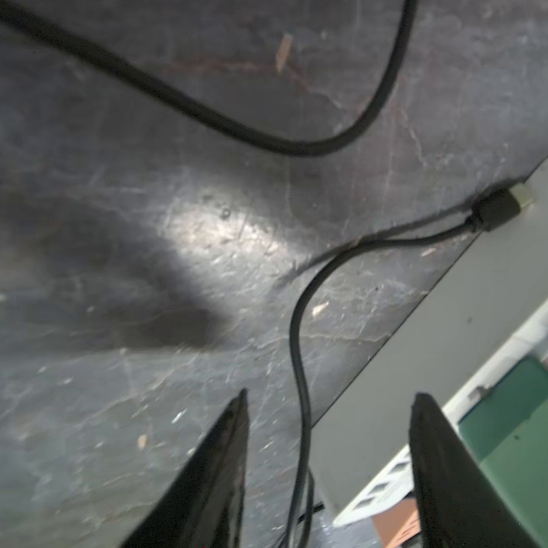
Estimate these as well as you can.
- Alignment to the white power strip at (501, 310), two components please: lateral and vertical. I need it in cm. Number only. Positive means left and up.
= -5.9, +1.0
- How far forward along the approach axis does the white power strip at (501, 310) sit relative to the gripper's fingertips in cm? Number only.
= 3.1
